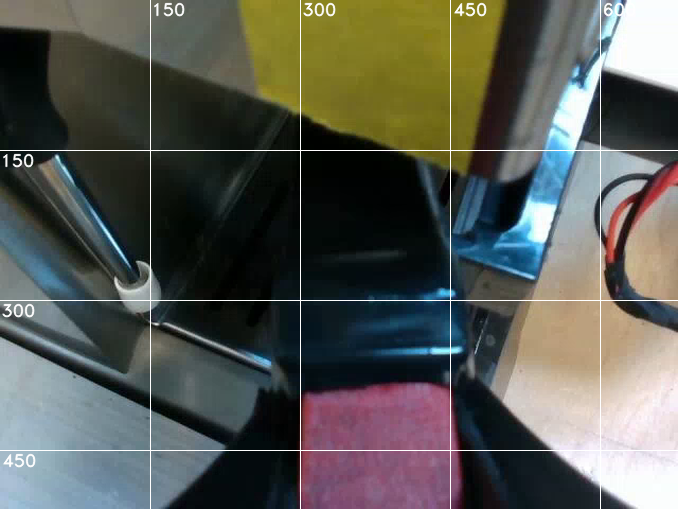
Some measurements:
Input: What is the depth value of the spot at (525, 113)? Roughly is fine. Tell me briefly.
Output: 6 centimeters from the camera.
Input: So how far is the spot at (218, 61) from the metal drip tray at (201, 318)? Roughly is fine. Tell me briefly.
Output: 18 centimeters or so.
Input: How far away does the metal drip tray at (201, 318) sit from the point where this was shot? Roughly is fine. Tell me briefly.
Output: Depth: 24 centimeters.
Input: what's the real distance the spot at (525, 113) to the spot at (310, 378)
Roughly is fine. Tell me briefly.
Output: 4 centimeters
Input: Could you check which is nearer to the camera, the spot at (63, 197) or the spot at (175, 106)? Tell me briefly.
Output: the spot at (63, 197)
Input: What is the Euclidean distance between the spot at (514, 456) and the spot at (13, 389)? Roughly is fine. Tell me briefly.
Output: 21 centimeters or so.
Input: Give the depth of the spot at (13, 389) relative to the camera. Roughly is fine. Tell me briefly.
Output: 23 centimeters.
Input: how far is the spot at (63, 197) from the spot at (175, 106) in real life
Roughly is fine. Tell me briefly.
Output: Looks like 6 centimeters.
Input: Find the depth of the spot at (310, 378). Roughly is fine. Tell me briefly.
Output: 8 centimeters, roughly.
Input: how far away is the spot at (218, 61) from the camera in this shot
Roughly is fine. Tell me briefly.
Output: The depth is 7 centimeters.
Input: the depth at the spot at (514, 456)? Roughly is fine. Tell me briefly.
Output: Looks like 8 centimeters.
